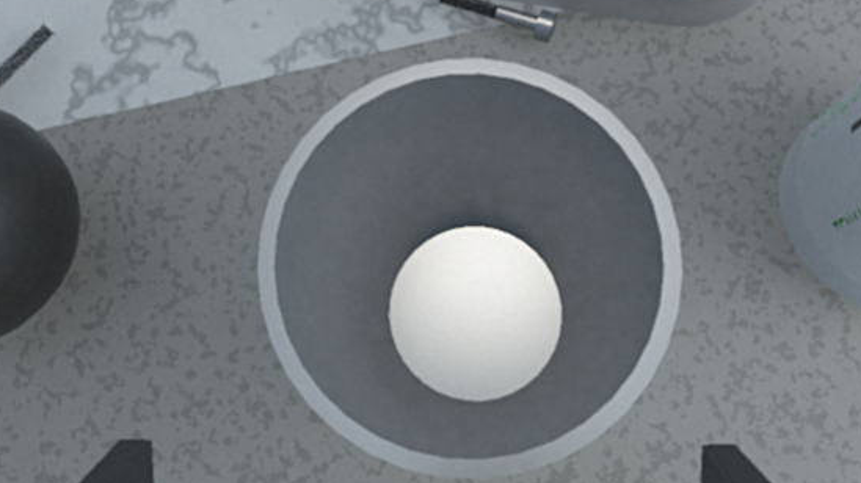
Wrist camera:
1. Please report the distance between the fingertips and the cup.
About 9.6cm
2. How far is the fingertip position from the bolt seen at (8, 66)?
About 19.4cm
3. How far to the side of the end effector does the bolt seen at (504, 14) lie?
Right: 2.4cm
4. You're looking through the wrist camera. How would you move to aim straight at the point at (132, 264)?
Left: 8.7cm, then up: 0.6cm
5. how far is the bolt seen at (504, 14) in front of gripper along the direction its pointing
About 12.6cm
